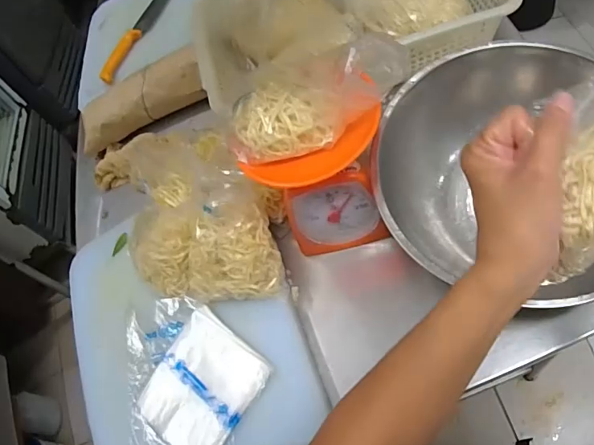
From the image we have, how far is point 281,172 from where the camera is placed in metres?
0.493

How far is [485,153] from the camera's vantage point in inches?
10.65

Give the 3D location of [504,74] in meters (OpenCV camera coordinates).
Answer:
(0.190, -0.150, 0.434)

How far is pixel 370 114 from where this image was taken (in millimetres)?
480

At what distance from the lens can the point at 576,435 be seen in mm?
1087

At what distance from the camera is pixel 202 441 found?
534mm

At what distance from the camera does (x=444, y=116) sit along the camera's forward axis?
480 mm

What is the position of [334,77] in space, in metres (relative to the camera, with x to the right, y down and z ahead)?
(0.032, -0.150, 0.499)

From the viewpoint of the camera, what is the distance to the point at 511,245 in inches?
10.05

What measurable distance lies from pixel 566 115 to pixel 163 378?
1.757 feet

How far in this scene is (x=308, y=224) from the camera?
582 mm

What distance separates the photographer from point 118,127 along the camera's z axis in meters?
0.814

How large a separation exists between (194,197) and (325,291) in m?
0.203

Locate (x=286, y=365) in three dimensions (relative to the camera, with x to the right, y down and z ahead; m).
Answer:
(-0.016, 0.159, 0.544)
